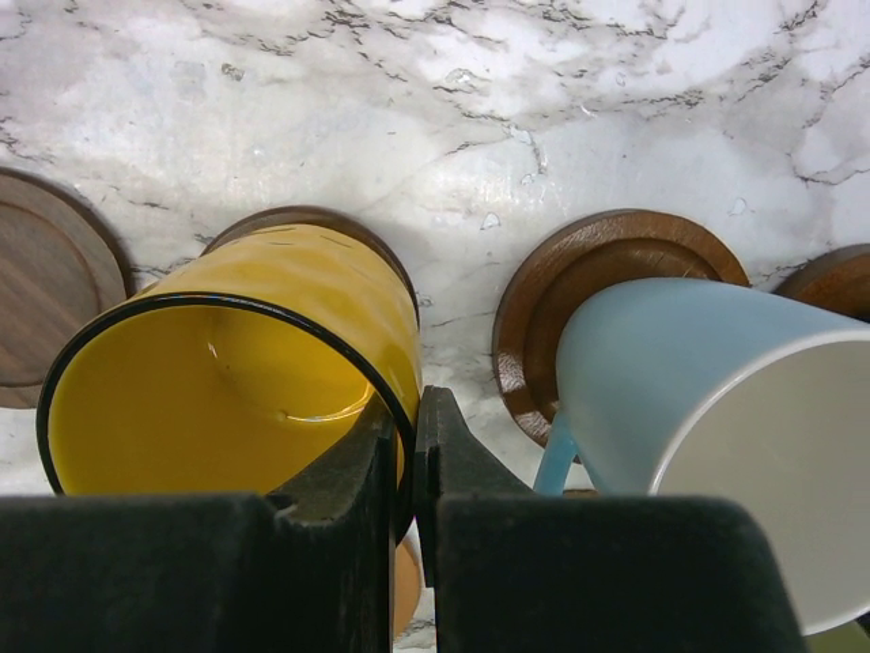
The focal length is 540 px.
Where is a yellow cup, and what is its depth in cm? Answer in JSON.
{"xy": [212, 384], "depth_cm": 18.0}
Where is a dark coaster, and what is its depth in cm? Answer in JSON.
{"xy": [602, 250], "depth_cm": 20.6}
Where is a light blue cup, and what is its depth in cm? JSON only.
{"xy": [711, 388], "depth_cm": 11.3}
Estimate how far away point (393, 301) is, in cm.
15.5
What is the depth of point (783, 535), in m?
0.156
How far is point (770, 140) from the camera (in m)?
0.210
